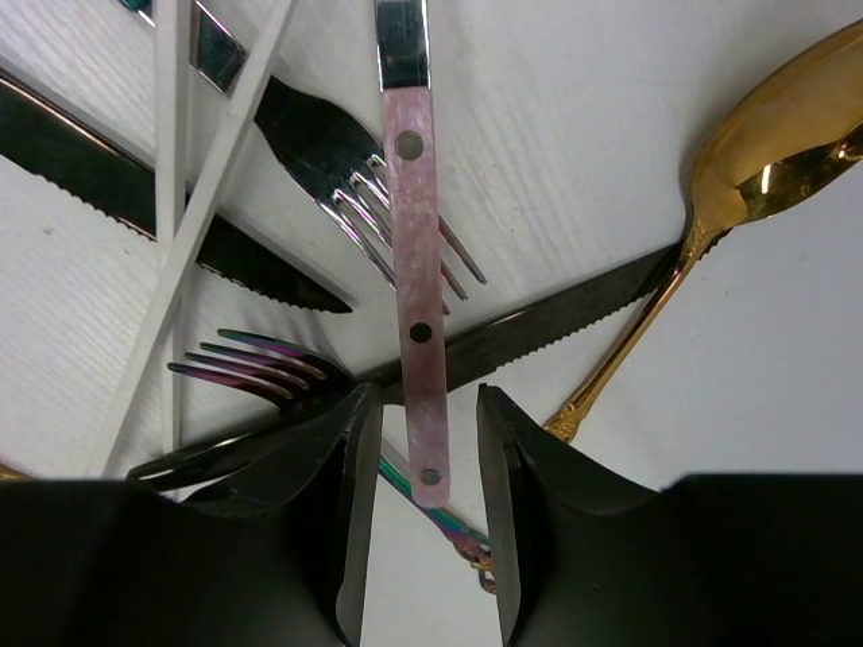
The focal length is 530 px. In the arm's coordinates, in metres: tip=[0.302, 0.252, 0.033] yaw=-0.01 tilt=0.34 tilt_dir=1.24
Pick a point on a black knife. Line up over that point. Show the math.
Black knife: at (46, 140)
Spot straight below the gripper: (426, 395)
Offset right in the picture ≈ -0.091 m
Offset up in the picture ≈ 0.067 m
Picture right, in the arm's axes = (cos(yaw), sin(yaw)) = (cos(-0.01), sin(-0.01)) = (1.000, -0.010)
Picture up, in the arm's axes = (-sin(yaw), cos(yaw)) = (0.010, 1.000)
Move = offset right · picture right + offset up · picture up = -0.091 · (1.000, -0.010) + 0.067 · (0.010, 1.000) = (-0.090, 0.068) m
New position = tip + move = (0.302, 0.252) + (-0.090, 0.068) = (0.212, 0.320) m
Distance to move = √((-0.090)² + 0.068²) = 0.113 m
Lined up before the move (within 0.02 m)? 0.113 ≥ 0.02, so no
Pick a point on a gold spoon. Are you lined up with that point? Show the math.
Gold spoon: at (792, 135)
Spot straight below the gripper: (426, 395)
Offset right in the picture ≈ 0.090 m
Offset up in the picture ≈ 0.066 m
Picture right, in the arm's axes = (cos(yaw), sin(yaw)) = (cos(-0.01), sin(-0.01)) = (1.000, -0.010)
Picture up, in the arm's axes = (-sin(yaw), cos(yaw)) = (0.010, 1.000)
Move = offset right · picture right + offset up · picture up = 0.090 · (1.000, -0.010) + 0.066 · (0.010, 1.000) = (0.091, 0.065) m
New position = tip + move = (0.302, 0.252) + (0.091, 0.065) = (0.393, 0.317) m
Distance to move = √(0.091² + 0.065²) = 0.112 m
Lined up (within 0.02 m)? 0.112 ≥ 0.02, so no
